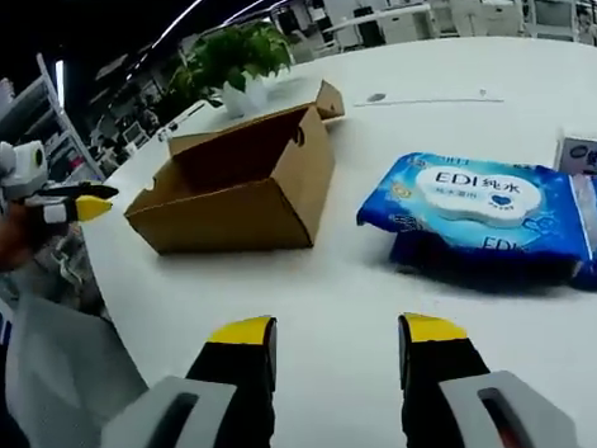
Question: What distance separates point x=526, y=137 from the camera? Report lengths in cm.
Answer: 23.2 centimeters

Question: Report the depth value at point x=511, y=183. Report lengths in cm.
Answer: 16.5 centimeters

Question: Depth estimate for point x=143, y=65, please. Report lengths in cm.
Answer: 441.3 centimeters

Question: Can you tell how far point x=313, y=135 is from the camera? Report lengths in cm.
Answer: 29.9 centimeters

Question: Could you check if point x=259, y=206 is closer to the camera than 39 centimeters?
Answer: yep

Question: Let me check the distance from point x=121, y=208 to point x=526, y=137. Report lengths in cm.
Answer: 99.7 centimeters

